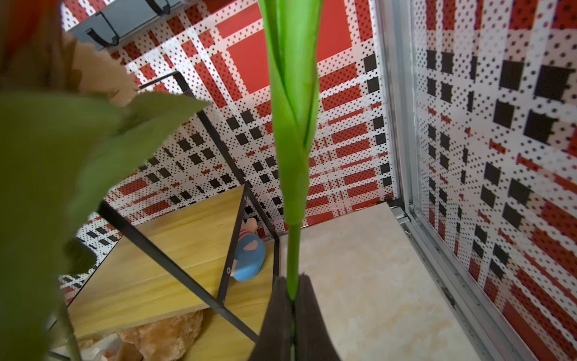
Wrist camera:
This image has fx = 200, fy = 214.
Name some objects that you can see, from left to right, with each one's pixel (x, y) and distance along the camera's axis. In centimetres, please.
- wooden shelf: [129, 289], 29.2 cm
- wooden shelf: [218, 340], 35.5 cm

